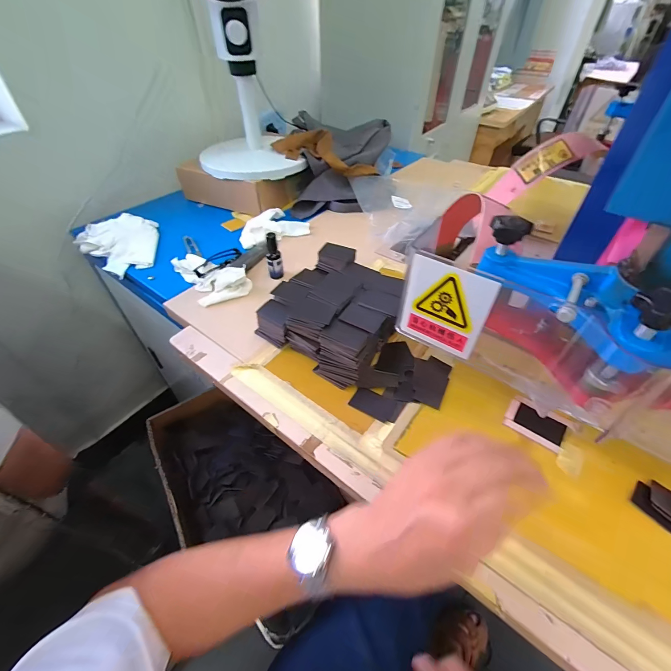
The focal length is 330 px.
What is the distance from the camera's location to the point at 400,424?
0.41 meters

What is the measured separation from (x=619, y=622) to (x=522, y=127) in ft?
9.20

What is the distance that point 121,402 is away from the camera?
42.75 inches

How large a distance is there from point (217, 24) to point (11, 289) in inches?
25.95

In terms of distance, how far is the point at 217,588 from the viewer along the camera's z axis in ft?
0.95

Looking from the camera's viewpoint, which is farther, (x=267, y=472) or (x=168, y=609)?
(x=267, y=472)

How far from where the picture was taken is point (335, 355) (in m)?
0.43

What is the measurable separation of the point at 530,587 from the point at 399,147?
4.225 ft

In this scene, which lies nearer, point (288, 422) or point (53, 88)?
point (288, 422)

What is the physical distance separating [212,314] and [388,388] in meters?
0.33

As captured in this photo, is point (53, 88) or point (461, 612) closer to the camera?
point (53, 88)

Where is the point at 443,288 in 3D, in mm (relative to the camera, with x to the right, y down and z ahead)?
(103, -45, 316)

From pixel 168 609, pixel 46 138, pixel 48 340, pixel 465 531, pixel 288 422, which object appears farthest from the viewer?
pixel 48 340

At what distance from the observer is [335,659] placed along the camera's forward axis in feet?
1.45

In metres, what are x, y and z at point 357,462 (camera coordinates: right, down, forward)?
(0.025, 0.147, 0.382)

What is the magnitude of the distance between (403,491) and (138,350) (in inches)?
41.98

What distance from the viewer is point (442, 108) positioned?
135.9cm

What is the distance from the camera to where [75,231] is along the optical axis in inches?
29.71

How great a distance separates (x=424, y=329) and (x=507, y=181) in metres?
0.47

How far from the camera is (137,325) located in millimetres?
1025

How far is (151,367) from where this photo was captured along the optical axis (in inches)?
44.67

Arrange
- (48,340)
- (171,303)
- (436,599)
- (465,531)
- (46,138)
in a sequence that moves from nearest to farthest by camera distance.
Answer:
(465,531) < (436,599) < (171,303) < (46,138) < (48,340)

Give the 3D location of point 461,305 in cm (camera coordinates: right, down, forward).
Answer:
(12.0, -2.9, 31.3)
